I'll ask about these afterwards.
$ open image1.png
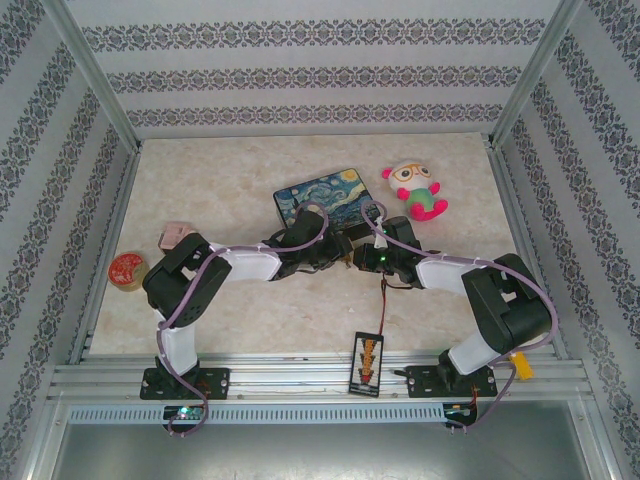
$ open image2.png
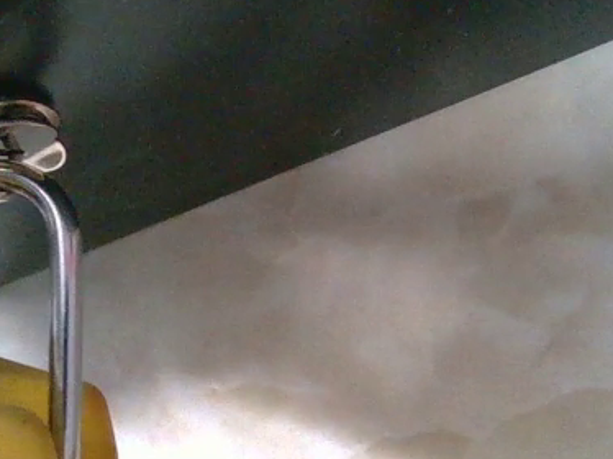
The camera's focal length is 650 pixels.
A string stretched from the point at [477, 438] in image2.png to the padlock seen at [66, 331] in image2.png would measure 6.6 centimeters.
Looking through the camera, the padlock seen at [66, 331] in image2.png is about 8.4 centimeters away.
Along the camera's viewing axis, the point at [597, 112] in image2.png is 10.0 centimeters out.
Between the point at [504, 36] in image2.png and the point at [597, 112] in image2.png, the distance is 2.1 centimeters.
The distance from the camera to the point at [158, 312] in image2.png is 14.9 centimeters.
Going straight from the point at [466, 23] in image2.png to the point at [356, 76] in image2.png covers 1.7 centimeters.
